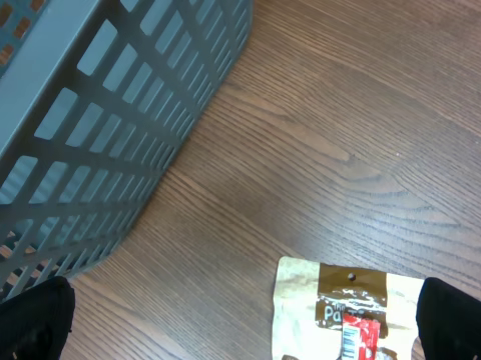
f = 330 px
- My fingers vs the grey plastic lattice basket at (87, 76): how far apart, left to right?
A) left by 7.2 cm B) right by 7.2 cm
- A
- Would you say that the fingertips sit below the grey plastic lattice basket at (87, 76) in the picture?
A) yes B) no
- A
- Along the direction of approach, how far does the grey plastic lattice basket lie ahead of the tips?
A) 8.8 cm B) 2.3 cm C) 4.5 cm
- A
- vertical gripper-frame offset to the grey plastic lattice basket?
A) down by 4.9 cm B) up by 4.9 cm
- B
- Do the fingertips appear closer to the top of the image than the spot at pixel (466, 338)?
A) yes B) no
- A
